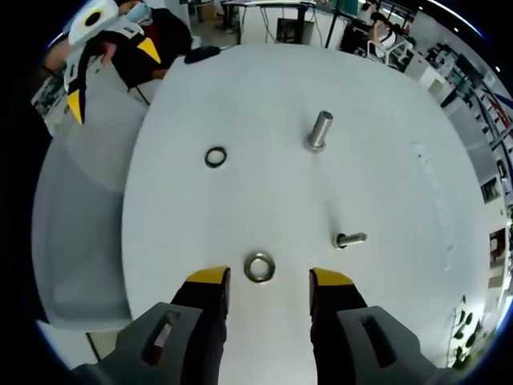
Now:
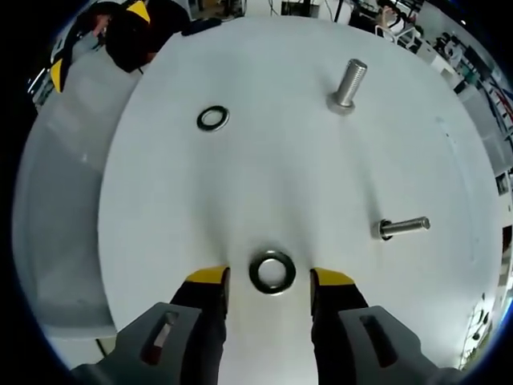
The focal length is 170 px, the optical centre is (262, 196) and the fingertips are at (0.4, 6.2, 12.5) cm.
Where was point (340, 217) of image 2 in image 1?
[307, 232]
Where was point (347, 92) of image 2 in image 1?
[318, 136]
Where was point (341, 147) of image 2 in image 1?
[311, 180]
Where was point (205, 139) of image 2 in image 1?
[210, 174]
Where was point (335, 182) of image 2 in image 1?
[305, 207]
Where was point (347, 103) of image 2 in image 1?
[319, 143]
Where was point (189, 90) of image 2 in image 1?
[195, 128]
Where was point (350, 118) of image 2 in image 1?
[322, 155]
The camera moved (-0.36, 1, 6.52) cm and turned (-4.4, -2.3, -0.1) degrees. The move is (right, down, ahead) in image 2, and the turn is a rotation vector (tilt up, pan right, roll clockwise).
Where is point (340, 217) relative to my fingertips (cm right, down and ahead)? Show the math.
Match in image 1: (307, 232)
Lens distortion: too large to triangulate
Estimated depth ≈ 13.1 cm
Right of the camera ≈ 6.5 cm
Down from the camera ≈ 1.8 cm
From the fingertips = (right, down, depth) − fingertips = (6.5, 1.8, 13.1) − (0.4, 6.2, 12.5) = (6.1, -4.4, 0.6) cm
Between the fingers? no
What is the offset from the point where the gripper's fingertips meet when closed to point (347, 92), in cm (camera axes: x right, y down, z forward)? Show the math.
Match in image 1: (318, 136)
Lens distortion: too large to triangulate
Estimated depth ≈ 13.4 cm
Right of the camera ≈ 8.6 cm
Down from the camera ≈ -10.5 cm
From the fingertips = (right, down, depth) − fingertips = (8.6, -10.5, 13.4) − (0.4, 6.2, 12.5) = (8.2, -16.7, 0.9) cm
Between the fingers? no
